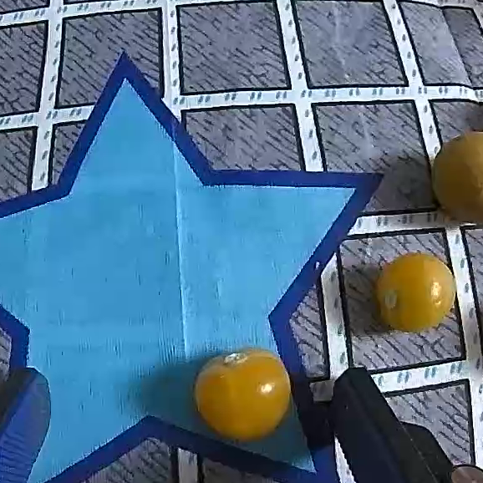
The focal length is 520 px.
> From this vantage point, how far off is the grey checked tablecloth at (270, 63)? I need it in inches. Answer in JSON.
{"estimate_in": 6.1}
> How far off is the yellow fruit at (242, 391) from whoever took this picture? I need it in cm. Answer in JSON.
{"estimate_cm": 10.7}
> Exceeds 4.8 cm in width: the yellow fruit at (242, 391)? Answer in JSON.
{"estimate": false}
